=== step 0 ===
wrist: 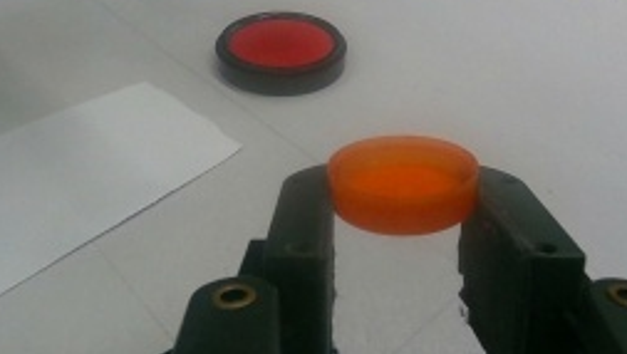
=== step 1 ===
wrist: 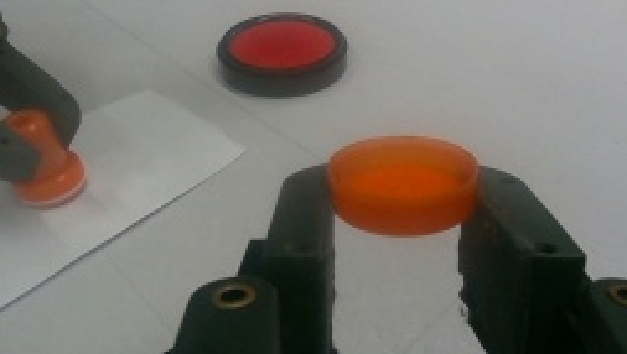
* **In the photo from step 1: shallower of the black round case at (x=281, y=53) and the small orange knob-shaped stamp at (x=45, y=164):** the small orange knob-shaped stamp
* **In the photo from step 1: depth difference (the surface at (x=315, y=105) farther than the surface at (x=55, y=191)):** 52 mm
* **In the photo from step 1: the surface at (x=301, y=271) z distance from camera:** 73 mm
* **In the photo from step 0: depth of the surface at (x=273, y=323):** 65 mm
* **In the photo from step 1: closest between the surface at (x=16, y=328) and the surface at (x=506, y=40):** the surface at (x=16, y=328)
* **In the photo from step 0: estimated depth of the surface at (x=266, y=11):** 342 mm
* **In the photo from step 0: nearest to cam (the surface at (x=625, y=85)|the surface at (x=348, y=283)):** the surface at (x=348, y=283)
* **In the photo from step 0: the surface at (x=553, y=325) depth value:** 71 mm
